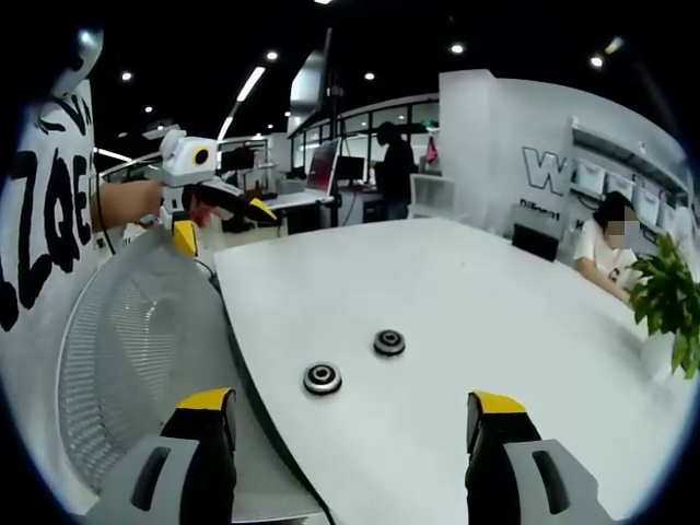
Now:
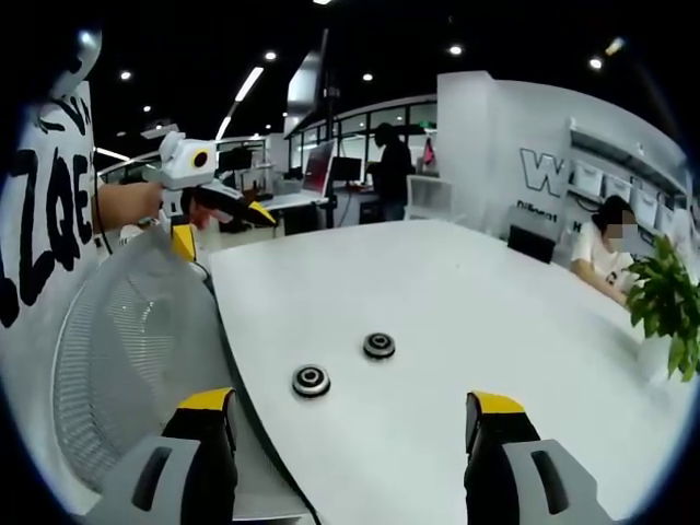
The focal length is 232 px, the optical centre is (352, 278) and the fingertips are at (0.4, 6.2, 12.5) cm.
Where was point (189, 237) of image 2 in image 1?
[191, 233]
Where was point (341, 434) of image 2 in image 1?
[353, 432]
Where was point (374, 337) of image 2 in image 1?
[384, 334]
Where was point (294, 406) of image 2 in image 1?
[305, 404]
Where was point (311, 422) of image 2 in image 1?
[322, 420]
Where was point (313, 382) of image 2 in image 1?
[324, 379]
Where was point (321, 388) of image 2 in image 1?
[332, 386]
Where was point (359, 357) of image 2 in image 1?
[369, 354]
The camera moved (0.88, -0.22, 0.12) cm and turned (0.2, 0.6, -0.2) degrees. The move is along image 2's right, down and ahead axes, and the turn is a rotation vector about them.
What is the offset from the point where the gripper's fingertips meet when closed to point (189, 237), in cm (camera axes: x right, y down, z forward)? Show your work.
In image 1: (191, 233)
Lens distortion: too large to triangulate
Estimated depth ~ 21.9 cm
Right of the camera ~ -19.0 cm
Down from the camera ~ -4.7 cm
From the fingertips = (right, down, depth) - fingertips = (-19.0, -4.7, 21.9) - (0.4, 6.2, 12.5) = (-19.4, -10.9, 9.4) cm
Is that point where the fingertips would close? no
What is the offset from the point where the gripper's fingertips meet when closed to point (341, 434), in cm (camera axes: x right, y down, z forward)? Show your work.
In image 1: (353, 432)
Lens distortion: too large to triangulate
Estimated depth ~ 19.4 cm
Right of the camera ~ -1.1 cm
Down from the camera ~ 15.7 cm
From the fingertips = (right, down, depth) - fingertips = (-1.1, 15.7, 19.4) - (0.4, 6.2, 12.5) = (-1.5, 9.5, 6.9) cm
Is that point where the fingertips would close? no
